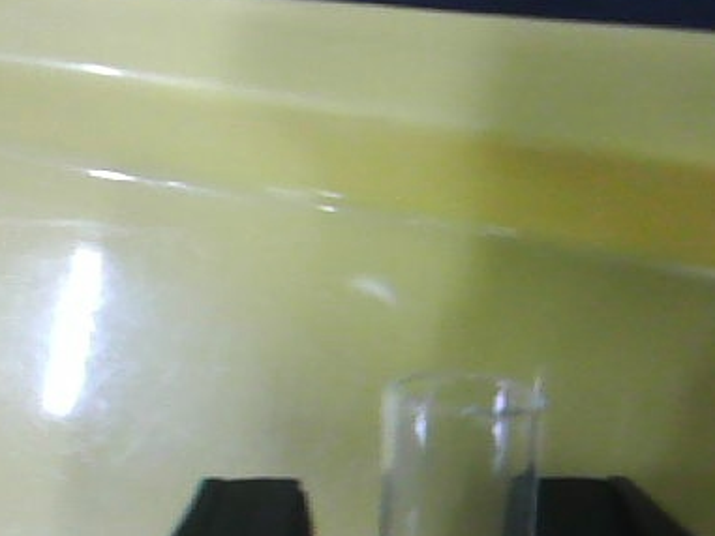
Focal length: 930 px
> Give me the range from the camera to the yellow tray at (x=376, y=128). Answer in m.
0.122 meters.
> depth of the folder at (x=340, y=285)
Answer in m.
I don't see any folder in this image.
